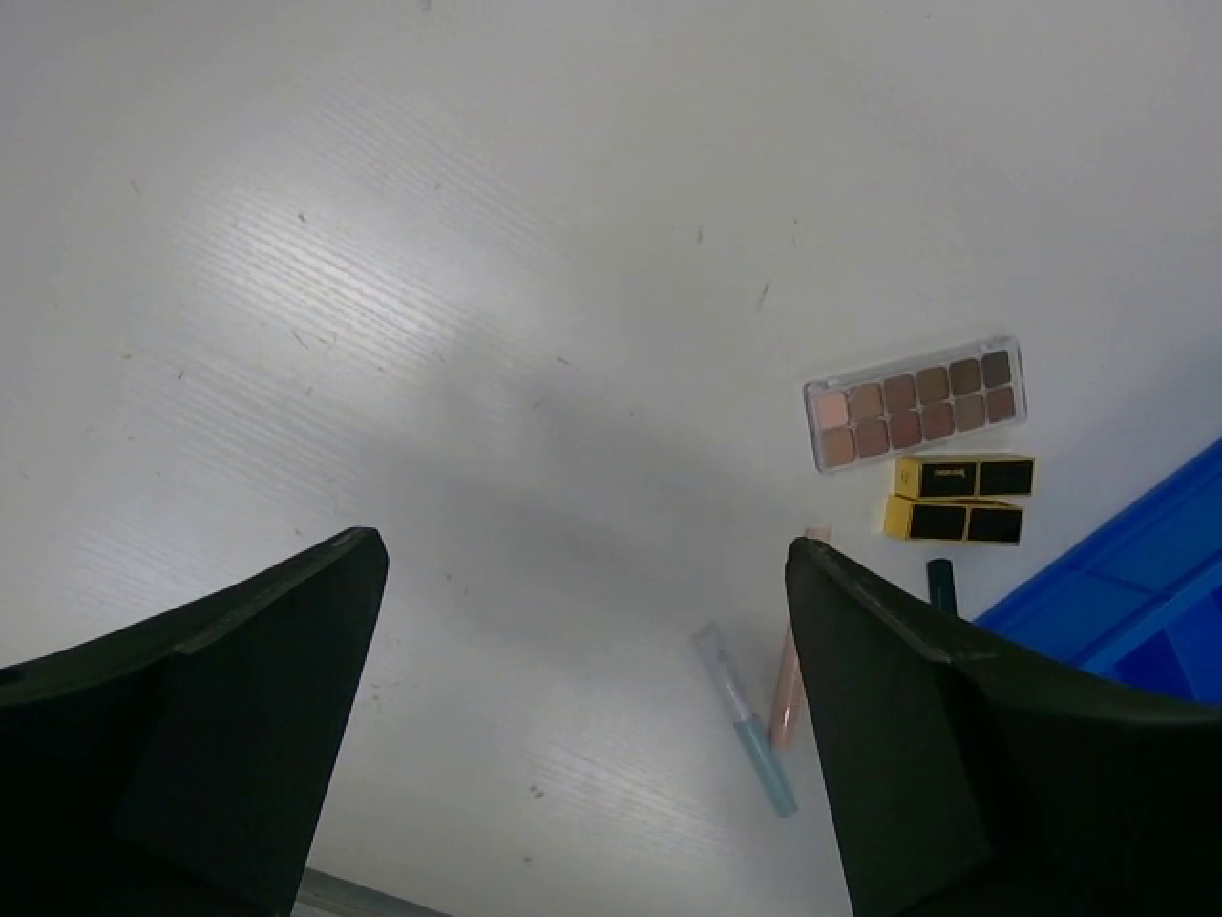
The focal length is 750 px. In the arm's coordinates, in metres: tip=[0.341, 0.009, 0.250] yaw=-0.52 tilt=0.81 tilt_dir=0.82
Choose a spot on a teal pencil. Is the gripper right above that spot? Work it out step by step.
Teal pencil: pixel (745, 723)
Where the gripper would land: (494, 453)
Offset right in the picture ~ 0.140 m
Offset up in the picture ~ -0.155 m
Picture right, in the arm's axes = (cos(yaw), sin(yaw)) = (cos(-0.52), sin(-0.52)) = (0.868, -0.497)
Picture up, in the arm's axes = (-sin(yaw), cos(yaw)) = (0.497, 0.868)
Move = offset right * picture right + offset up * picture up = 0.140 * (0.868, -0.497) + (-0.155) * (0.497, 0.868) = (0.044, -0.204) m
Goal = tip + move = (0.341, 0.009) + (0.044, -0.204) = (0.385, -0.195) m
Distance to move = sqrt(0.044**2 + (-0.204)**2) = 0.209 m
Lined up (within 0.02 m)? 0.209 >= 0.02, so no
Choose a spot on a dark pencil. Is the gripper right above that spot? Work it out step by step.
Dark pencil: pixel (938, 583)
Where the gripper would land: (494, 453)
Offset right in the picture ~ 0.256 m
Offset up in the picture ~ -0.079 m
Picture right, in the arm's axes = (cos(yaw), sin(yaw)) = (cos(-0.52), sin(-0.52)) = (0.868, -0.497)
Picture up, in the arm's axes = (-sin(yaw), cos(yaw)) = (0.497, 0.868)
Move = offset right * picture right + offset up * picture up = 0.256 * (0.868, -0.497) + (-0.079) * (0.497, 0.868) = (0.183, -0.196) m
Goal = tip + move = (0.341, 0.009) + (0.183, -0.196) = (0.524, -0.187) m
Distance to move = sqrt(0.183**2 + (-0.196)**2) = 0.268 m
Lined up (within 0.02 m)? 0.268 >= 0.02, so no
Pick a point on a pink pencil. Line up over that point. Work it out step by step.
Pink pencil: pixel (785, 679)
Where the gripper would land: (494, 453)
Offset right in the picture ~ 0.163 m
Offset up in the picture ~ -0.131 m
Picture right, in the arm's axes = (cos(yaw), sin(yaw)) = (cos(-0.52), sin(-0.52)) = (0.868, -0.497)
Picture up, in the arm's axes = (-sin(yaw), cos(yaw)) = (0.497, 0.868)
Move = offset right * picture right + offset up * picture up = 0.163 * (0.868, -0.497) + (-0.131) * (0.497, 0.868) = (0.076, -0.195) m
Goal = tip + move = (0.341, 0.009) + (0.076, -0.195) = (0.417, -0.186) m
Distance to move = sqrt(0.076**2 + (-0.195)**2) = 0.209 m
Lined up before the move (within 0.02 m)? 0.209 >= 0.02, so no
